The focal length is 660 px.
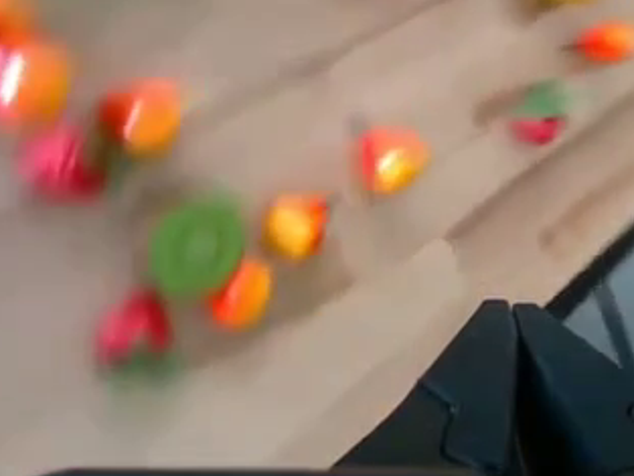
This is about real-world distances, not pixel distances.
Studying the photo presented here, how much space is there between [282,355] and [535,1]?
0.30 m

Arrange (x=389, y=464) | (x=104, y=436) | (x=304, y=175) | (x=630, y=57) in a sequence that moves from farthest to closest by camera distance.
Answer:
(x=630, y=57) → (x=304, y=175) → (x=104, y=436) → (x=389, y=464)

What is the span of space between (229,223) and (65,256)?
0.07 m

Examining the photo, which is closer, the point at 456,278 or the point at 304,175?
the point at 304,175

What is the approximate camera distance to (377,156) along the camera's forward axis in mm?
375

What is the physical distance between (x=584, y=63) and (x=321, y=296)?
27.3 cm

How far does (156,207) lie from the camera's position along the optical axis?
329 millimetres

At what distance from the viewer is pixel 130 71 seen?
321mm

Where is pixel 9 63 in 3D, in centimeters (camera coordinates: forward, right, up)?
(27.6, -11.6, 6.8)

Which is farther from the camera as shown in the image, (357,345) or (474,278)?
(474,278)

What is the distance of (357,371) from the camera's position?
1.271ft

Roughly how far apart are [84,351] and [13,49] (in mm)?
132

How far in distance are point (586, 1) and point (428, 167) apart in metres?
0.17

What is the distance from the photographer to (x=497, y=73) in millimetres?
425

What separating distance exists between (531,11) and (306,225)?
0.24 meters

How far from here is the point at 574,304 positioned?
0.47 metres

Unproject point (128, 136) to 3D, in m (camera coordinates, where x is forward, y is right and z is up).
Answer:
(0.300, -0.079, 0.044)

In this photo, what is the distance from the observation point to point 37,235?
1.011ft

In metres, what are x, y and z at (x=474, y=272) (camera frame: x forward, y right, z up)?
(0.426, 0.105, -0.023)

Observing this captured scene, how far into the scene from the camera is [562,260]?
1.530ft

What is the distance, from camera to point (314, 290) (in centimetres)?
37.1

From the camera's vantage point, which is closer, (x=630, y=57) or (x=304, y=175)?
(x=304, y=175)

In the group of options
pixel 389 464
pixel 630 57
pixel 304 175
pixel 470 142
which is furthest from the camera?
pixel 630 57
